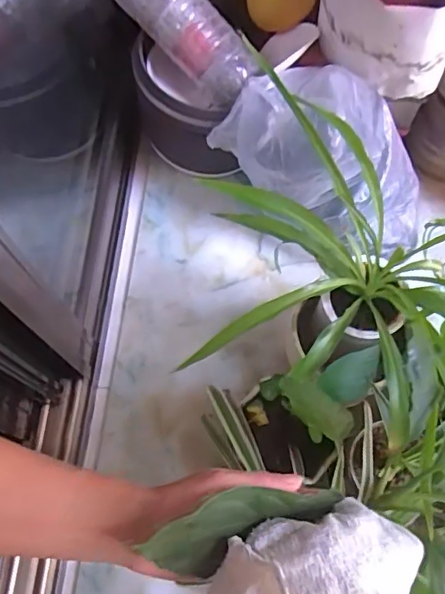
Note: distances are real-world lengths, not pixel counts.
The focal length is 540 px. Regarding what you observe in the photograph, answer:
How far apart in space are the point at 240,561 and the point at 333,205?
0.54 meters

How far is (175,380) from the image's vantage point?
0.80m

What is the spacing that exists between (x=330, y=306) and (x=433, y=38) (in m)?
0.33

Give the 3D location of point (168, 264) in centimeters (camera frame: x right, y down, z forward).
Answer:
(-8.5, -4.7, 87.8)

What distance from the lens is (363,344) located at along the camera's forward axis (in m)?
0.64

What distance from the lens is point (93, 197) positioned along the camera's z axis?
2.968ft

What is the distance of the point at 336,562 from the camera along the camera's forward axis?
306 mm

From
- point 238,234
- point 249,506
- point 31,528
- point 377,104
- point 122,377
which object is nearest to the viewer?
point 31,528

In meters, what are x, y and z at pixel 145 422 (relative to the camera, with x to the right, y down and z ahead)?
(-0.115, 0.189, 0.792)

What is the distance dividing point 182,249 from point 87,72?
0.947 feet

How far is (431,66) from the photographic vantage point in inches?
27.12

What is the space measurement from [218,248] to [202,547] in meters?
0.60

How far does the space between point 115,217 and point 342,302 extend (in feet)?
1.44

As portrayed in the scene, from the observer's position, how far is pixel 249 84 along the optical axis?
0.73m

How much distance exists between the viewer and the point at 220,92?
0.77 meters

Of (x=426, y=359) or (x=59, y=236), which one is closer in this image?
(x=426, y=359)

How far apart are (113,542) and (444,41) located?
0.64m

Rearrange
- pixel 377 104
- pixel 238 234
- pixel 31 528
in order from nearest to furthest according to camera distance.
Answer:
1. pixel 31 528
2. pixel 377 104
3. pixel 238 234

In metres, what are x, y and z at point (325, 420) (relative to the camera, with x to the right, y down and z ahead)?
(0.100, 0.121, 0.509)

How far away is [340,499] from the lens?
379 mm

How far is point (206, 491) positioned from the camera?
32.2cm

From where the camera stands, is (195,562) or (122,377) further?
(122,377)

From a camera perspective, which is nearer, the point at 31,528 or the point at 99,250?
the point at 31,528
